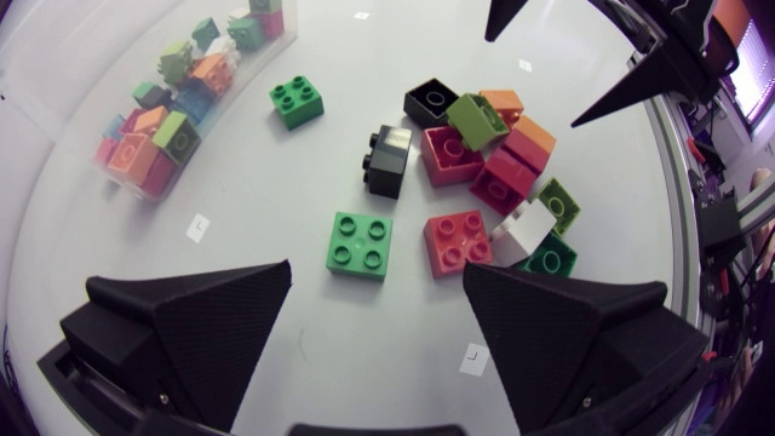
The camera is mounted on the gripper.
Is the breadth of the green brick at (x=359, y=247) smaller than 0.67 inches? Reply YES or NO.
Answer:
NO
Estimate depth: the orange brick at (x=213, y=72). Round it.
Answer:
about 7 inches
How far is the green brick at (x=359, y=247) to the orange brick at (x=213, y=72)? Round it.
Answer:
about 7 inches
